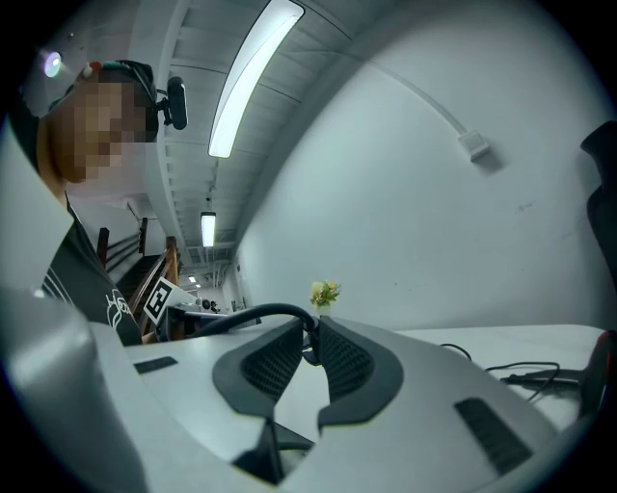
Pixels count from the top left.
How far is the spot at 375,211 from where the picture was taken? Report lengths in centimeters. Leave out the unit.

63.4

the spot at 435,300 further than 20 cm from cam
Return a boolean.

true

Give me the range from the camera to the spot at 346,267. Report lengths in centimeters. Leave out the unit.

79.4

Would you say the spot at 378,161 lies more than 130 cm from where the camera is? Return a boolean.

false

